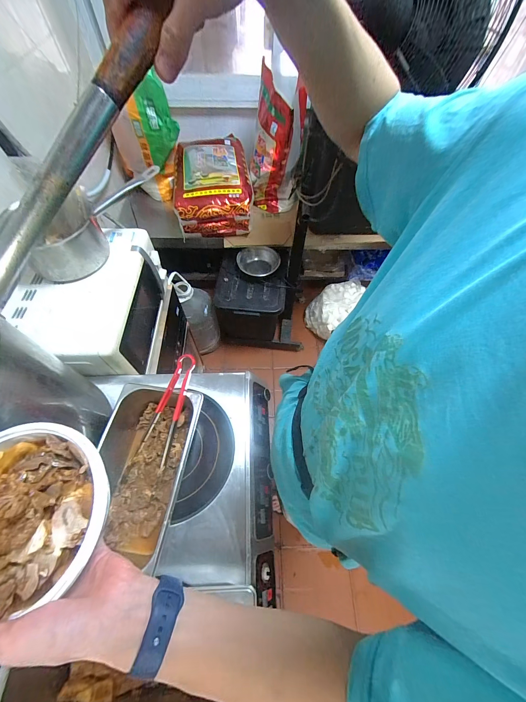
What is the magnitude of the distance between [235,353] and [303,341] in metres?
0.428

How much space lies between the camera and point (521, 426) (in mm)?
152

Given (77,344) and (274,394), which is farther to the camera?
(274,394)

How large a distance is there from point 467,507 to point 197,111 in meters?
1.959

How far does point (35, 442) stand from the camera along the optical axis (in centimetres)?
29.8

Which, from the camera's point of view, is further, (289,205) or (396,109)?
(289,205)

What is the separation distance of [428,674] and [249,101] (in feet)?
6.743

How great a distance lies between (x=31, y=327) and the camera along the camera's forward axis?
63.6 cm

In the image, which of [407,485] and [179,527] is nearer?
[407,485]

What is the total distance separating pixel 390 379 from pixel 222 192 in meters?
1.300

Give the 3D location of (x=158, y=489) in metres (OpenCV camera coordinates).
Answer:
(-0.212, 0.280, 0.546)

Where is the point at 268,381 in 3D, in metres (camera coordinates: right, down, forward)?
(0.034, 0.179, 1.606)

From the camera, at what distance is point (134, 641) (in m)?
0.210

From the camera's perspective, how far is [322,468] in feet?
1.024

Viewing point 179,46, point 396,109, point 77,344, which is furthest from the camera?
point 77,344

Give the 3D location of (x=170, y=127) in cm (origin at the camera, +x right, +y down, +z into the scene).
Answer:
(-46.2, -111.9, 135.0)

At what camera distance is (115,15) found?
0.674 ft

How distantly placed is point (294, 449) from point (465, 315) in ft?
1.020

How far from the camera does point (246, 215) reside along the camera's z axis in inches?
50.59

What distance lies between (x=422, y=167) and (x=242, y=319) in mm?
1322

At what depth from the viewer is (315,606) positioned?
3.759ft

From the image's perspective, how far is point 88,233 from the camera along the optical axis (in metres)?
0.682

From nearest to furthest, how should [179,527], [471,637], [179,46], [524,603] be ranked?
[524,603] → [471,637] → [179,46] → [179,527]
